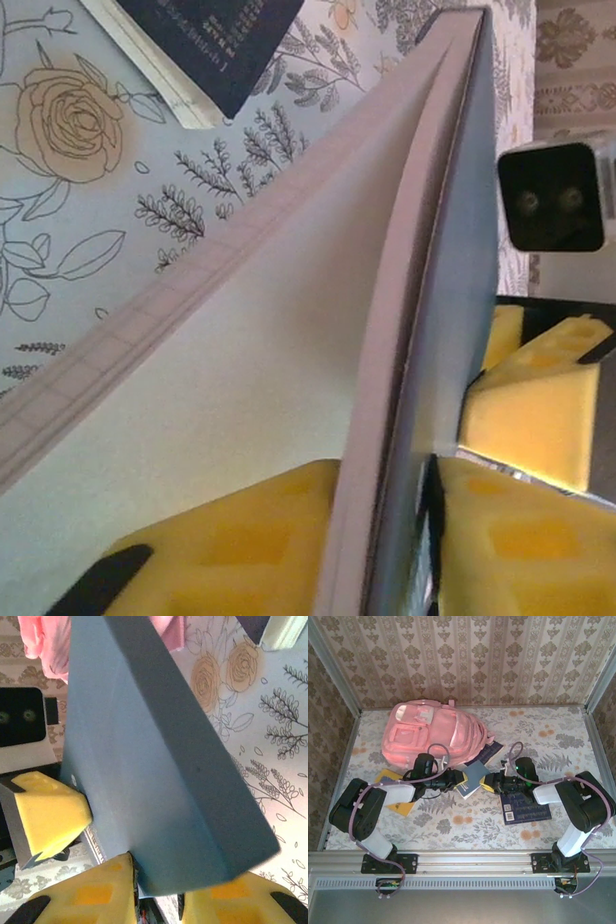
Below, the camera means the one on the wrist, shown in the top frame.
From the fingertips, the distance to the book at (412, 304) comes to 37 millimetres.
